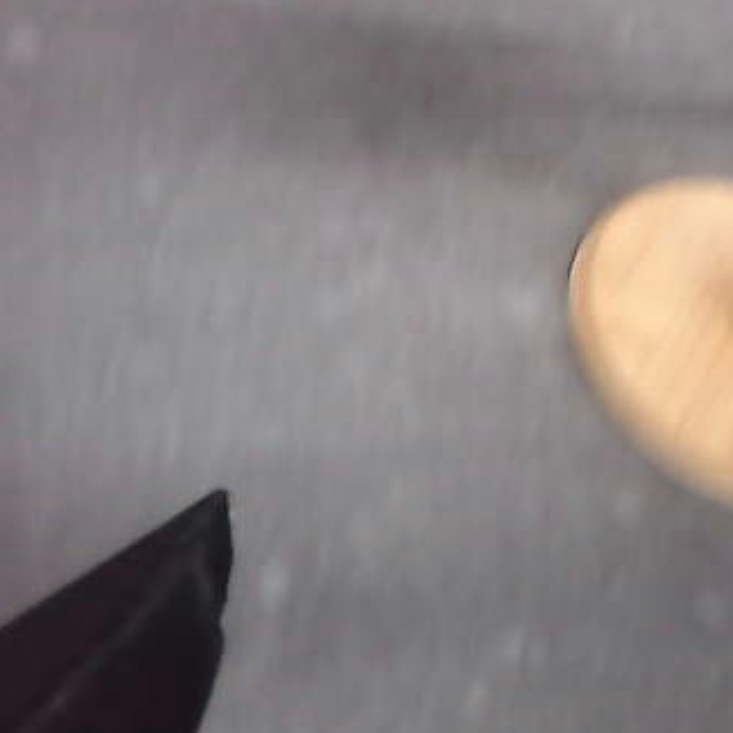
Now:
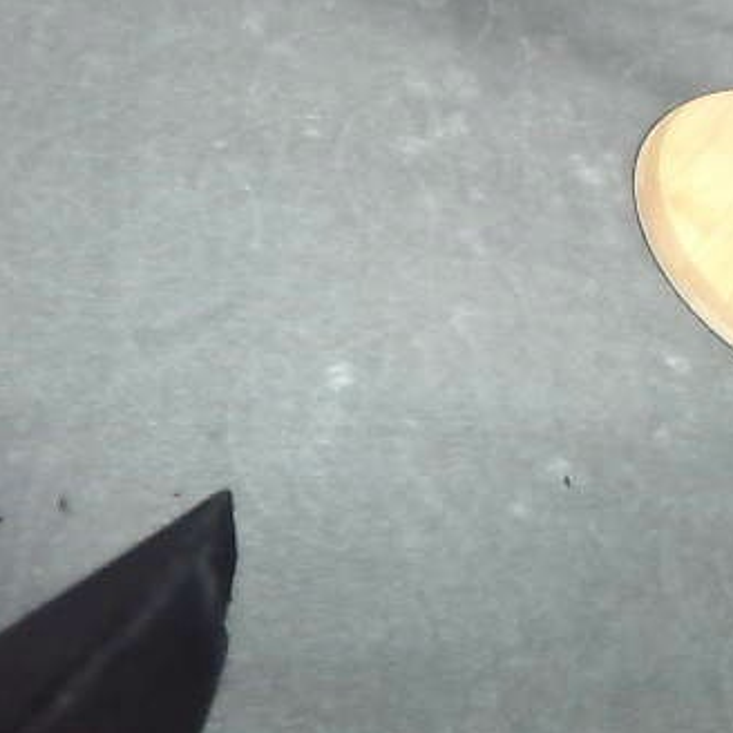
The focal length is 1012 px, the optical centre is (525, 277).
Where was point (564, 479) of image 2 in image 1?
[519, 662]
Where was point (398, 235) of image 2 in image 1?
[325, 410]
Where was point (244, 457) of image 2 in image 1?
hidden
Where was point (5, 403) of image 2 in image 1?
out of view
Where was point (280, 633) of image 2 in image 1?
out of view
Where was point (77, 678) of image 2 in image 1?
on the gripper
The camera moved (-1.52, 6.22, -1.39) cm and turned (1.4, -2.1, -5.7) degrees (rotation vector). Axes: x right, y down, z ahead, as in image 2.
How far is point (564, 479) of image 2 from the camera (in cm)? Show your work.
Match in image 1: (519, 662)
Lens distortion: small
Corrected for the turn = (519, 662) rotated by (-1.4, 2.1, 5.7) degrees = (516, 690)
Parallax in y = 690 - 479 = 211 px
Pixels from centre = 690 - 277 = 413 px
Depth = (focal length * move down - pixels from centre * move ahead) / parallax = (1012 * 6.22 - 413 * (-1.39)) / 211 = (6294.64 - (-574.07)) / 211 = 6868.71 / 211 = 32.6 cm
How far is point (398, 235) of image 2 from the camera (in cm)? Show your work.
Match in image 1: (325, 410)
Lens distortion: small
Corrected for the turn = (325, 410) rotated by (-1.4, 2.1, 5.7) degrees = (349, 416)
Parallax in y = 416 - 235 = 181 px
Pixels from centre = 416 - 277 = 139 px
Depth = (focal length * move down - pixels from centre * move ahead) / parallax = (1012 * 6.22 - 139 * (-1.39)) / 181 = (6294.64 - (-193.21)) / 181 = 6487.85 / 181 = 35.8 cm
